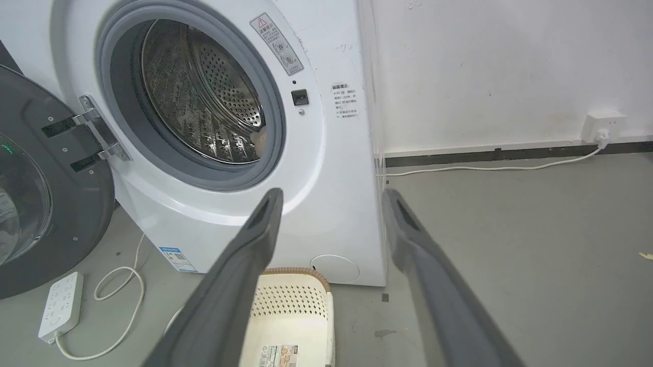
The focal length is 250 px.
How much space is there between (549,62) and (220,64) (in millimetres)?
929

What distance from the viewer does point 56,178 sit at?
0.441 meters

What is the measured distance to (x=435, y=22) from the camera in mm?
691

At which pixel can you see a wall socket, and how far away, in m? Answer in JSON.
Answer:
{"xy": [601, 127], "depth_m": 0.734}

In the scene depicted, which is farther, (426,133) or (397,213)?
(426,133)

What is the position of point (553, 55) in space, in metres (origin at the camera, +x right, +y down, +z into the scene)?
(0.657, -0.356, 0.678)

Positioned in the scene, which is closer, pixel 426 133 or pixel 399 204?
pixel 399 204

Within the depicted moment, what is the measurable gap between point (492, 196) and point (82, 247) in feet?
3.508

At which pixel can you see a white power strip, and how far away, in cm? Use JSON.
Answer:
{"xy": [61, 304], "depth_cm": 72.8}

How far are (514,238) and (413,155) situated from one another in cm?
42.7

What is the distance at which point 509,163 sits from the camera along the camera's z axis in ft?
2.819

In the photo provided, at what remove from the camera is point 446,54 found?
2.402ft

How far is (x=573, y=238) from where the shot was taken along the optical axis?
59.7cm

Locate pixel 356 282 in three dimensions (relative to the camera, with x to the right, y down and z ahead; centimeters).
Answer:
(8.0, 24.2, 59.0)

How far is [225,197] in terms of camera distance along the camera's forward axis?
0.528 m

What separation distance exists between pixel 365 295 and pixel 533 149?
76.2 centimetres

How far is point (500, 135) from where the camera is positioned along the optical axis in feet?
2.739

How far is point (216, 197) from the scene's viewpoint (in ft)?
1.758
